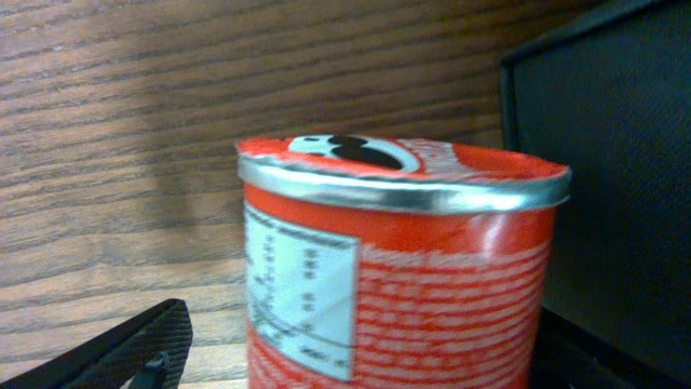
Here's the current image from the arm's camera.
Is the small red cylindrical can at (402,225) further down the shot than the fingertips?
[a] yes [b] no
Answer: [b] no
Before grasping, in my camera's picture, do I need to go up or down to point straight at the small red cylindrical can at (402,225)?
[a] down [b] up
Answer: [b] up
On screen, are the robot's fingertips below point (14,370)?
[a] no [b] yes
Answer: [a] no
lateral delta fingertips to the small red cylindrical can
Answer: 0.4 inches to the right
